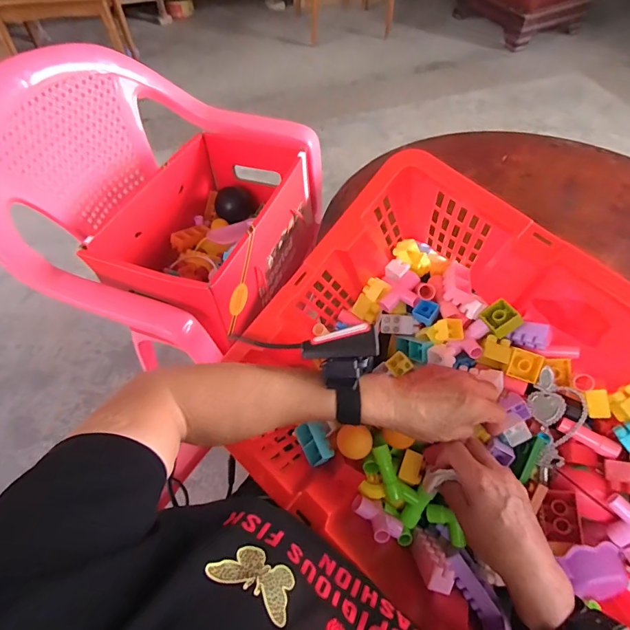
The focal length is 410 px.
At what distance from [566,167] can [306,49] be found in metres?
1.724

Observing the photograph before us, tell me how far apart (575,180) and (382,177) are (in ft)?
1.966

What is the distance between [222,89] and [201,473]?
1791 millimetres

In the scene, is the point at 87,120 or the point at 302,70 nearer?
the point at 87,120

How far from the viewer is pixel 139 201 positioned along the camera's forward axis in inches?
26.45

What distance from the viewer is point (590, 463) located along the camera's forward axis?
1.354 ft

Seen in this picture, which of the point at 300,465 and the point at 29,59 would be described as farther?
the point at 29,59

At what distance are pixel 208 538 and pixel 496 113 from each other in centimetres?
204.9

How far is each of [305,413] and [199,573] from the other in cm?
15.0

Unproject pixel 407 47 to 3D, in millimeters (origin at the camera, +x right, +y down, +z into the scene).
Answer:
(456, -1322, 2031)

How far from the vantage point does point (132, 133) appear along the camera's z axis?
0.801m

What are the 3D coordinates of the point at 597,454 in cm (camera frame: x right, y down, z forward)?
(28.3, 14.0, 41.2)

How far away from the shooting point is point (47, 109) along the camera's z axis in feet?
2.230

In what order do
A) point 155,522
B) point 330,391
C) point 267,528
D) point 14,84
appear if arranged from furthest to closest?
1. point 14,84
2. point 330,391
3. point 267,528
4. point 155,522

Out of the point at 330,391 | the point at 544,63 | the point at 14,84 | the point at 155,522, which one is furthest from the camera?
the point at 544,63

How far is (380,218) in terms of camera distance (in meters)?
0.452

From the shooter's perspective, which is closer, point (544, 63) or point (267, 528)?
point (267, 528)

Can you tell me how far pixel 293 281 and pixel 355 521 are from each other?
0.255 m

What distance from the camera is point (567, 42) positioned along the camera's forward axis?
2081 mm

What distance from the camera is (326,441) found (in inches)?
17.77

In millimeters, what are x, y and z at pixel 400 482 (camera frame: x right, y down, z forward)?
(92, 180, 442)

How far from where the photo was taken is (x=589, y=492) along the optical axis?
40.2 centimetres

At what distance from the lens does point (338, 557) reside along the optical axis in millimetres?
371
